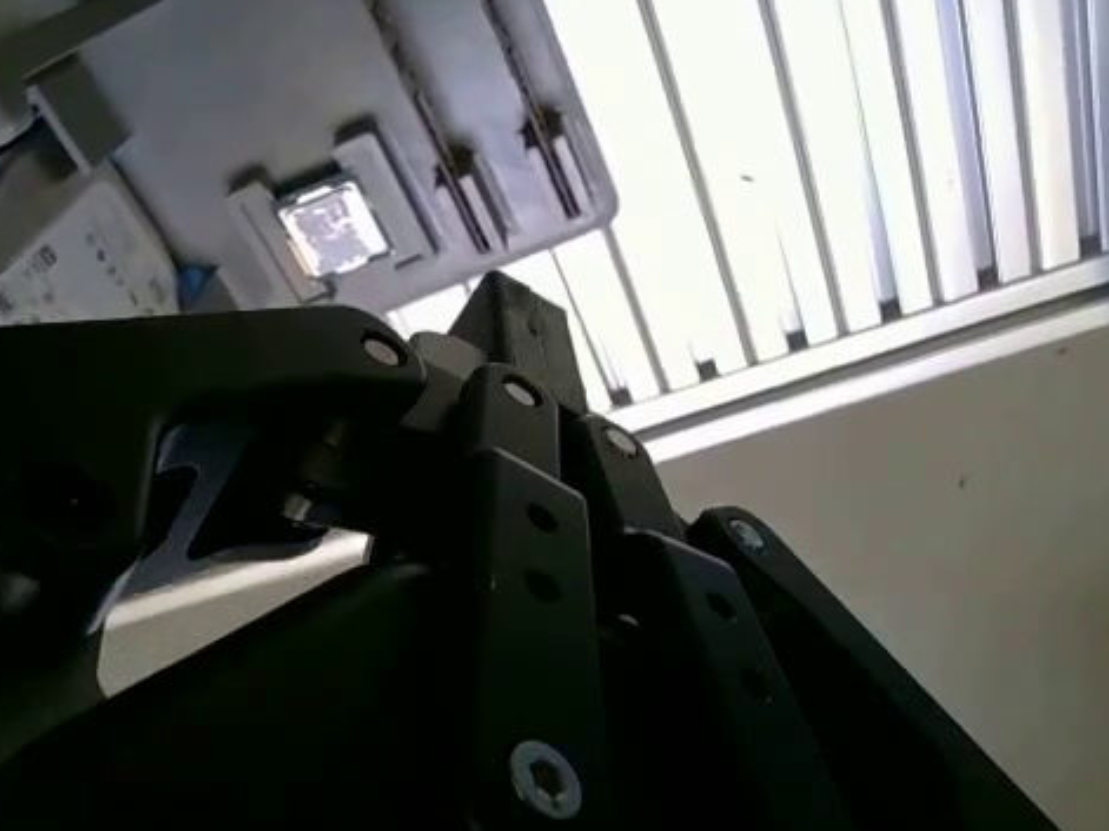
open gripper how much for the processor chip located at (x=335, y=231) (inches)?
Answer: My estimate is 1.4 inches.
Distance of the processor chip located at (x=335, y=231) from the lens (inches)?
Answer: I'd estimate 14.0 inches.
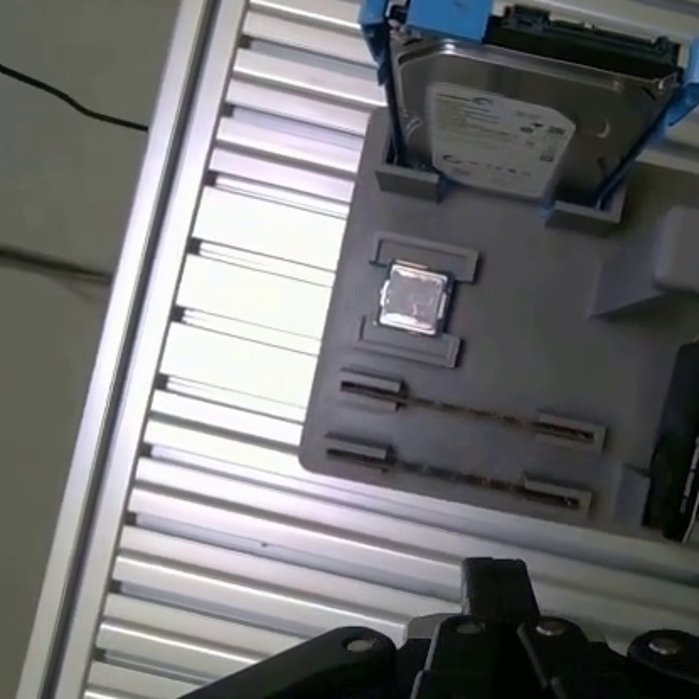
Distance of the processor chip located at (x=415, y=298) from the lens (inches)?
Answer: I'd estimate 14.0 inches.
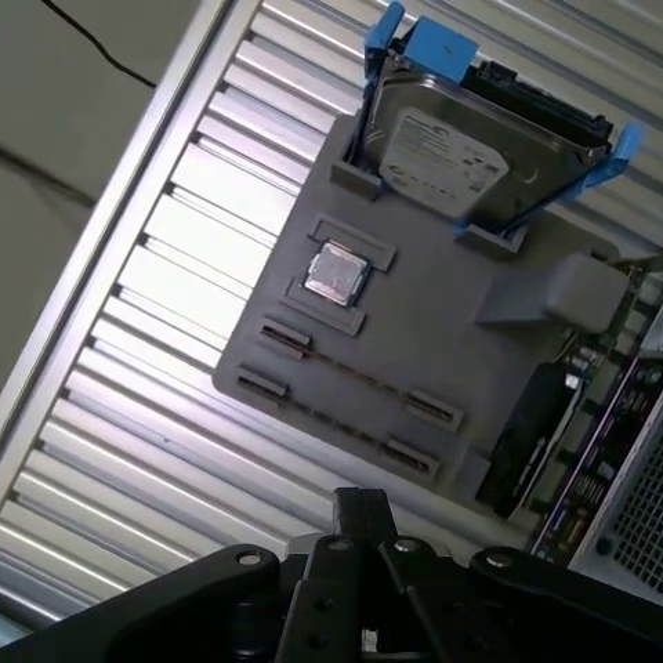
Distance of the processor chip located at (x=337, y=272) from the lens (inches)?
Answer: I'd estimate 14.0 inches.
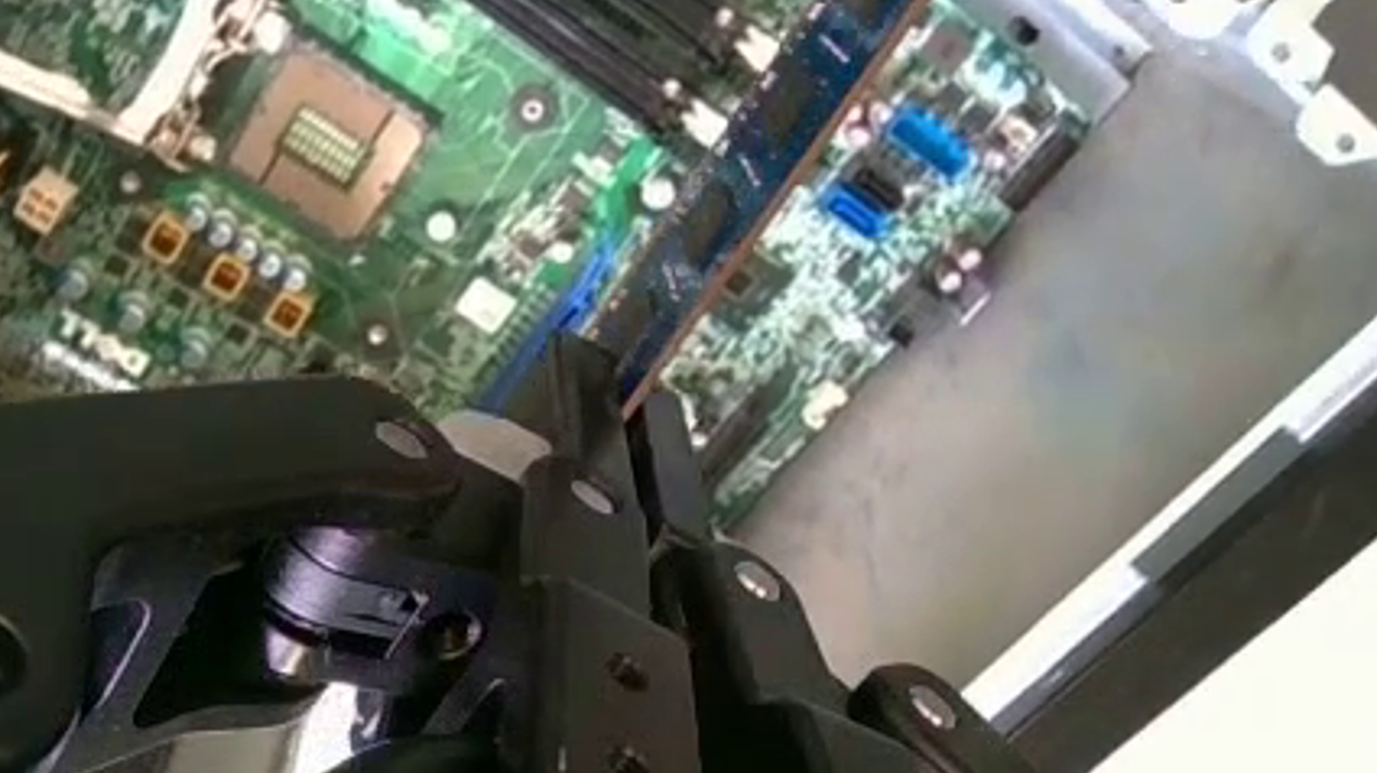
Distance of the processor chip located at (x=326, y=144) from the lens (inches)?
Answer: I'd estimate 12.9 inches.
